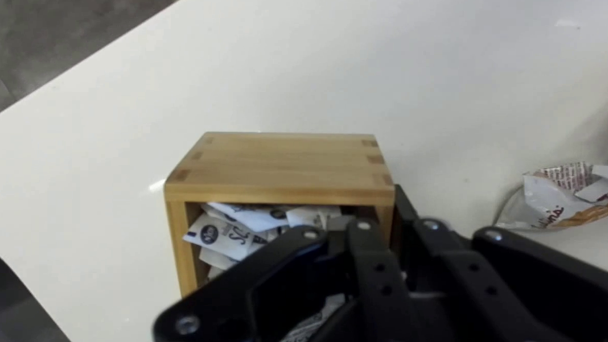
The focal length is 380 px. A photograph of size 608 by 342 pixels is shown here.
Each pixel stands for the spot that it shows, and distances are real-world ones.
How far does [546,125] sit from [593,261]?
0.12m

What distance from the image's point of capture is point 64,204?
1.005 feet

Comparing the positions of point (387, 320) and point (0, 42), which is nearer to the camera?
point (387, 320)

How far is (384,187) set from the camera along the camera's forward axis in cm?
14.5

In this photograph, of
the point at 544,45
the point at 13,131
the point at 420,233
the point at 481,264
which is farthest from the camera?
the point at 13,131

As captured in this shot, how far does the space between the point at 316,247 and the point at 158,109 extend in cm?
20.4

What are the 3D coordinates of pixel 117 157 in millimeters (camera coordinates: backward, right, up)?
(-289, -143, 10)

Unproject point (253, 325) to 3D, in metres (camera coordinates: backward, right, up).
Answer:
(-0.087, -0.012, -0.036)

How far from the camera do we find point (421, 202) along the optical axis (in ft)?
0.92

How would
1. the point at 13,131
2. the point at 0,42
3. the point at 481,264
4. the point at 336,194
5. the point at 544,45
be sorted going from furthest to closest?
the point at 0,42, the point at 13,131, the point at 544,45, the point at 336,194, the point at 481,264

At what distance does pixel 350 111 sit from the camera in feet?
0.86

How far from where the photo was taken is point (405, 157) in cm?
26.9

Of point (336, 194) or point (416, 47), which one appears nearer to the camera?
point (336, 194)

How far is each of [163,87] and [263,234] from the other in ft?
0.53

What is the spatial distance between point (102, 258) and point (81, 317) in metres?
0.07

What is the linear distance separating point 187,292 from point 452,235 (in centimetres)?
11.3

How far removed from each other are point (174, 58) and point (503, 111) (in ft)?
0.74

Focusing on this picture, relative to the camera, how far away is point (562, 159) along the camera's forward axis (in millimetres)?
259

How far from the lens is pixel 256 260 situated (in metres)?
0.11

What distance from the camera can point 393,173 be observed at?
10.76 inches

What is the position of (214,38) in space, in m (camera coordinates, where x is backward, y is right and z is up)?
(-0.254, -0.060, 0.089)

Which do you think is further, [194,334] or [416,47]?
[416,47]

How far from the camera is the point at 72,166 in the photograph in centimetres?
29.5
